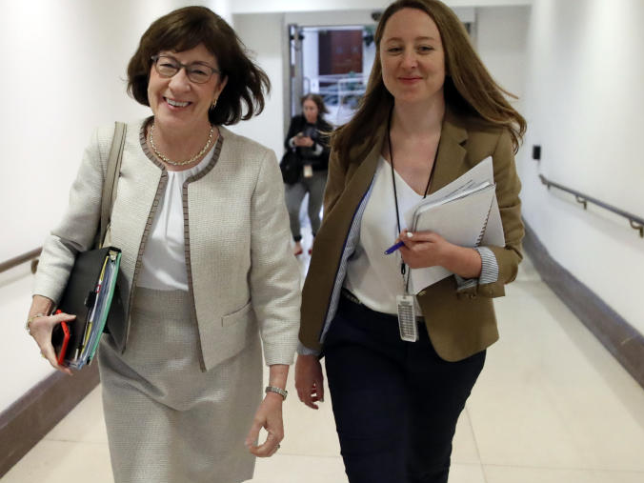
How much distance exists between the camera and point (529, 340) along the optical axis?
4946mm

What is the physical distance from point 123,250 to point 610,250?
395 centimetres

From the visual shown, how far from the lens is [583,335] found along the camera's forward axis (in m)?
5.05

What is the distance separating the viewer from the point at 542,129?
736 cm

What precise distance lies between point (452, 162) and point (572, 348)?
3.36 meters

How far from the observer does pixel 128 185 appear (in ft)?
5.79

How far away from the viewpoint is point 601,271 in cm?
507

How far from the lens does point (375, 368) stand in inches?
75.5

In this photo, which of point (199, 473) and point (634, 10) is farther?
point (634, 10)

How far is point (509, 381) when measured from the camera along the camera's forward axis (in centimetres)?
421

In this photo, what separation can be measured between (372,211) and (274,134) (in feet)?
23.9

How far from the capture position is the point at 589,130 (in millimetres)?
5486

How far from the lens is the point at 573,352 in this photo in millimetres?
4721

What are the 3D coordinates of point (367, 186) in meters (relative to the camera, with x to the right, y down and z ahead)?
(0.12, -0.14, 1.88)

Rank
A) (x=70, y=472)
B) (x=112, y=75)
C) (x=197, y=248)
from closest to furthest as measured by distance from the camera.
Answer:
(x=197, y=248) < (x=70, y=472) < (x=112, y=75)

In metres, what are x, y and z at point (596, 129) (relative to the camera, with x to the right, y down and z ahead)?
(1.96, -0.80, 5.29)

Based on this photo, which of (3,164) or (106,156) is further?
(3,164)

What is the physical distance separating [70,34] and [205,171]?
261cm

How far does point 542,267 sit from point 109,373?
5557 mm

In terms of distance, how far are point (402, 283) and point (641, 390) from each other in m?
2.80

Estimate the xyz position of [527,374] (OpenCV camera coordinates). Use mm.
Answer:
(1201, 782, 4316)

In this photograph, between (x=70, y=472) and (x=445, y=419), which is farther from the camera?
(x=70, y=472)

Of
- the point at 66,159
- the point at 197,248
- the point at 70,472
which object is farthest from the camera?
the point at 66,159
